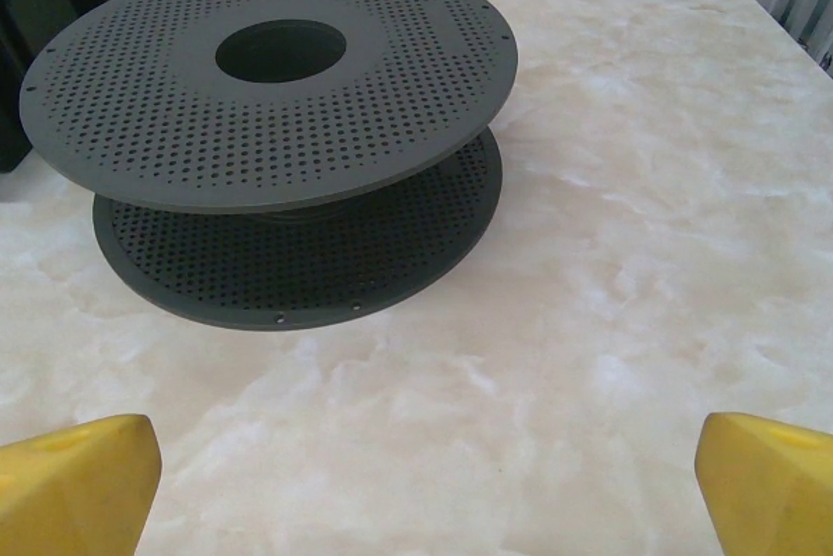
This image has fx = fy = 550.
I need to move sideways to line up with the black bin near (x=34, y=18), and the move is 199 millimeters left.
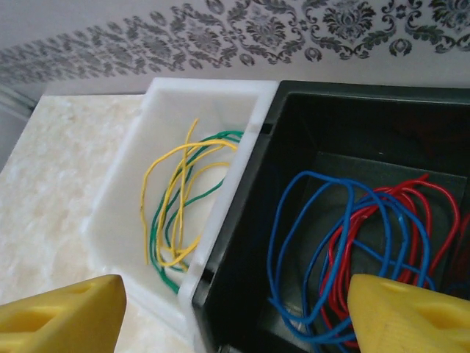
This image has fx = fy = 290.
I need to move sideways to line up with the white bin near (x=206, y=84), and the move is 21 millimeters left.
